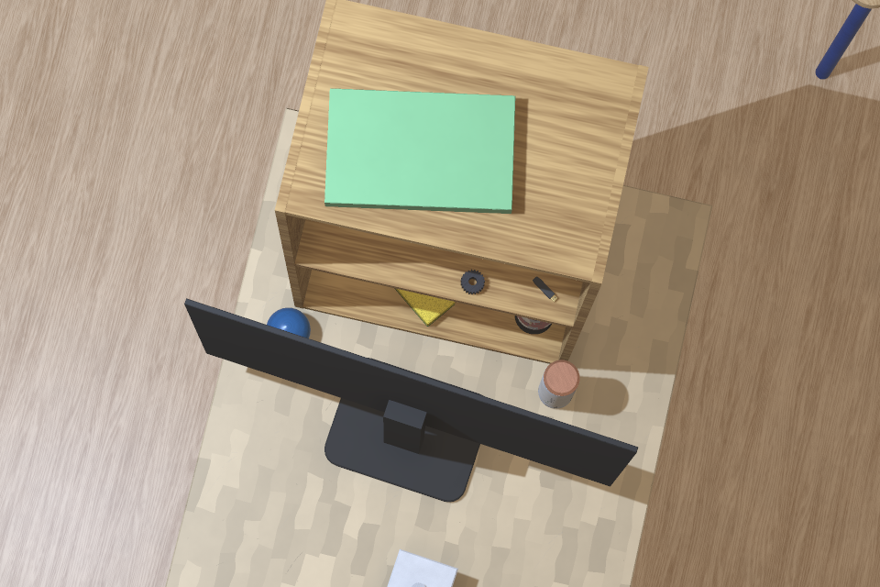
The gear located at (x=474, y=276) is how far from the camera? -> 3.30m
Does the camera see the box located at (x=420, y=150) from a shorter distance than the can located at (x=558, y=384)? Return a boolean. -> true
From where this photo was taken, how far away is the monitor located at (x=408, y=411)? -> 3.32m
